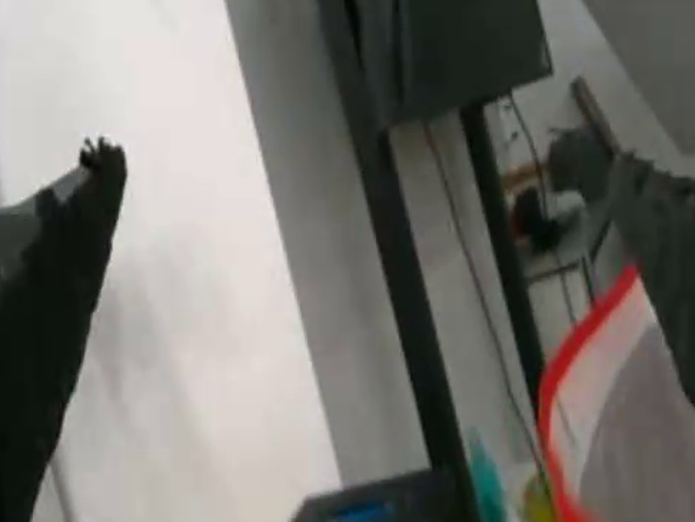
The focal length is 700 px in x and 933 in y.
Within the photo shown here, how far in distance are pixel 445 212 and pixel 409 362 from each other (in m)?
0.395

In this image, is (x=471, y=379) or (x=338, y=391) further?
(x=471, y=379)

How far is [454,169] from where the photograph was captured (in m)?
1.423

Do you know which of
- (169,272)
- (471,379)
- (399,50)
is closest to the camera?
(399,50)

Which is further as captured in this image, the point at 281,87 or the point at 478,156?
the point at 478,156

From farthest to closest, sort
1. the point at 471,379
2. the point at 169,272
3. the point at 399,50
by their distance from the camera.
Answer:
1. the point at 471,379
2. the point at 169,272
3. the point at 399,50

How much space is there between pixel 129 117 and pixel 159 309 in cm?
22.0

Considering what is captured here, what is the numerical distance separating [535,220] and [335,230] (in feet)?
3.820

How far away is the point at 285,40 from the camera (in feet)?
3.284

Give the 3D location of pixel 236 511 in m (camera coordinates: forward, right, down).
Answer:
(1.030, -0.162, 0.271)

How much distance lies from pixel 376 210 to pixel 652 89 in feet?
4.153

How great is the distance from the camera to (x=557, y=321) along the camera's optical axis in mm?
1924

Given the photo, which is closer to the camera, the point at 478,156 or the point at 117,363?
the point at 117,363

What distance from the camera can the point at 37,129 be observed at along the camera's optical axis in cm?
110.1

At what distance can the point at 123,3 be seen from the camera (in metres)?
0.982

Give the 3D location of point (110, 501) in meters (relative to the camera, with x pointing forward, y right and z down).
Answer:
(1.153, -0.391, 0.295)

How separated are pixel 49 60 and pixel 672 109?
1.599 m

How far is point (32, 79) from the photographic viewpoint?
3.581 feet

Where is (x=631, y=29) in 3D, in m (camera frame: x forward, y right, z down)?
(1.790, 0.727, -0.449)

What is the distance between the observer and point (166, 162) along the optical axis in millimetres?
990

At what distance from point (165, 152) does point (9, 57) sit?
346 mm

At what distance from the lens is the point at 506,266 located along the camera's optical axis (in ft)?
4.966

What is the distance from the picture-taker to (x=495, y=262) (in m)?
1.512
